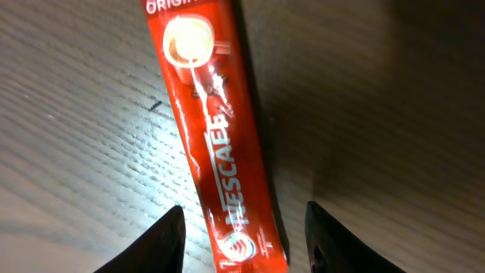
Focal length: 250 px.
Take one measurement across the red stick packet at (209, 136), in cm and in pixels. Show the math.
Actual span ≈ 2.8 cm
Edge pixels: (183, 142), (255, 127)
Apparent span = √((255 − 183)² + (142 − 127)²) = 74 px
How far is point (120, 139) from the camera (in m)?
0.110
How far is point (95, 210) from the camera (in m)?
0.122
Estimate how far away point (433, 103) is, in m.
0.089
